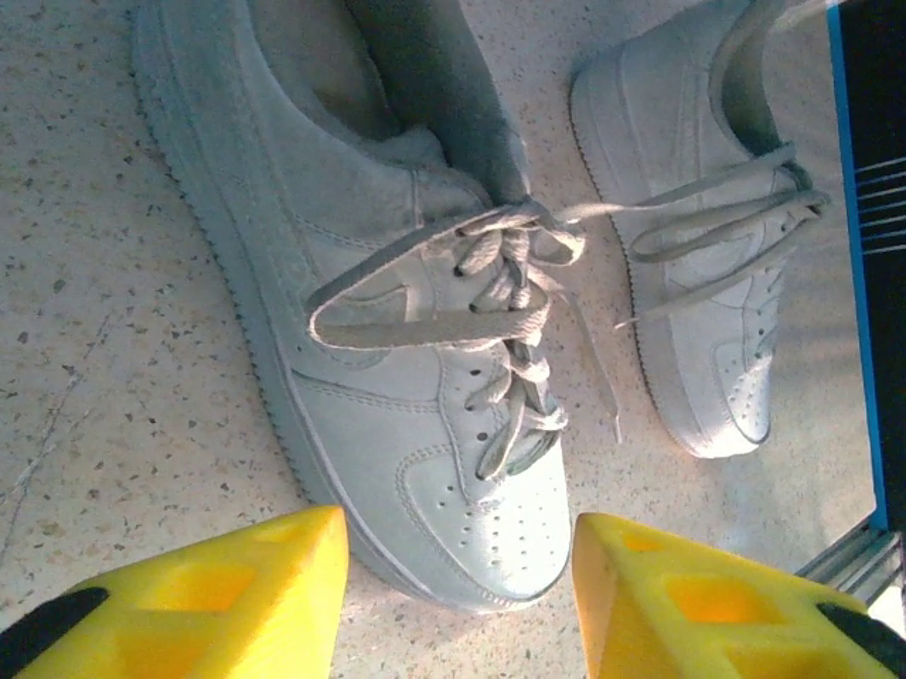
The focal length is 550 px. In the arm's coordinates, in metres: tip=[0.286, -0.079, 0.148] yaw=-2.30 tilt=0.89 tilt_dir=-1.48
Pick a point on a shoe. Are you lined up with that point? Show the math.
Shoe: at (681, 144)
Where the gripper would land if lowered vertically: (217, 470)
Gap right in the image ≈ 0.215 m
Gap up in the image ≈ 0.166 m
Image right, in the arm's axes = (cos(yaw), sin(yaw)) = (cos(-2.30), sin(-2.30)) = (-0.666, -0.746)
Image up, in the arm's axes = (-sin(yaw), cos(yaw)) = (0.746, -0.666)
Move = gap right × image right + gap up × image up = 0.215 × (-0.666, -0.746) + 0.166 × (0.746, -0.666) = (-0.019, -0.271) m
New position = tip + move = (0.286, -0.079) + (-0.019, -0.271) = (0.267, -0.350) m
Distance to move = √((-0.019)² + (-0.271)²) = 0.272 m
Lined up (within 0.02 m)? 0.272 ≥ 0.02, so no
